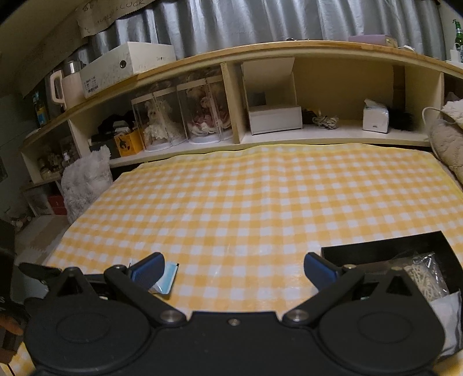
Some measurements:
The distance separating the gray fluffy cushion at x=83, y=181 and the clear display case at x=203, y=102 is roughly 533 millimeters.
